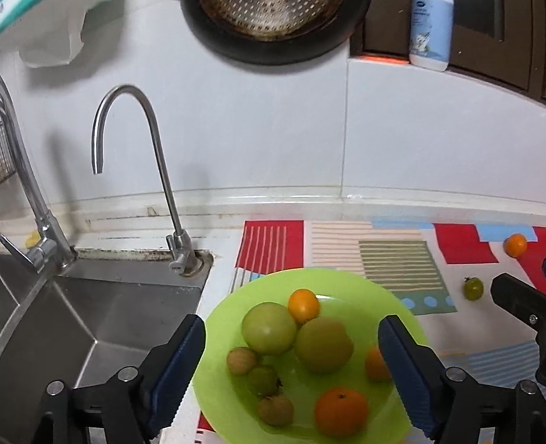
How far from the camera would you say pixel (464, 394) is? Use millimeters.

54 mm.

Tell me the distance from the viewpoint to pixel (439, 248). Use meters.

0.362 m.

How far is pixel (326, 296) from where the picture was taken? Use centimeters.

29.6 cm.

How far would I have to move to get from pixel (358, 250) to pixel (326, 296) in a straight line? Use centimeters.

10.6 cm.

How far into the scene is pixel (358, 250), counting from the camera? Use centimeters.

37.2 cm.

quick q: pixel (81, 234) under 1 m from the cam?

Yes.

